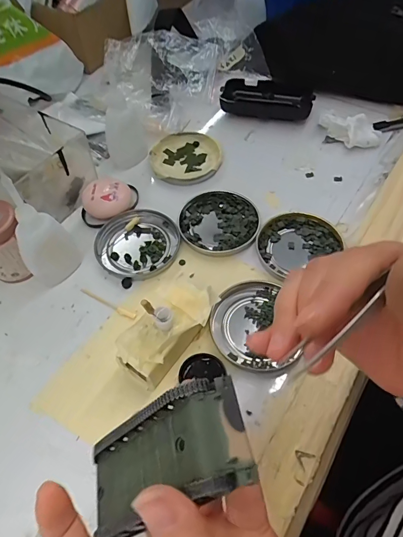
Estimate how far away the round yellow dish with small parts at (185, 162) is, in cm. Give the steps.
Edges: (149, 159), (222, 159)
Actual size ≈ 8.2 cm
Size in the image = 222 - 149 = 73 px
Focal length ≈ 380 px
Distance = focal length · actual size / size in the image = 380 · 8.2 / 73 = 42.7 cm
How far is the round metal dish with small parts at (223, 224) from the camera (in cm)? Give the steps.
Edges: (178, 223), (259, 223)
Actual size ≈ 8.1 cm
Size in the image = 259 - 178 = 81 px
Distance = focal length · actual size / size in the image = 380 · 8.1 / 81 = 38.0 cm
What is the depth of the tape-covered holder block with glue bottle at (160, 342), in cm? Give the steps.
Edges: (207, 290), (135, 381)
Actual size ≈ 9.0 cm
Size in the image = √((207 - 135)² + (381 - 290)²) = 116 px
Distance = focal length · actual size / size in the image = 380 · 9.0 / 116 = 29.5 cm
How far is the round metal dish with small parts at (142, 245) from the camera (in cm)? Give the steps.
Edges: (93, 245), (179, 244)
Actual size ≈ 8.3 cm
Size in the image = √((179 - 93)² + (245 - 244)²) = 86 px
Distance = focal length · actual size / size in the image = 380 · 8.3 / 86 = 36.7 cm
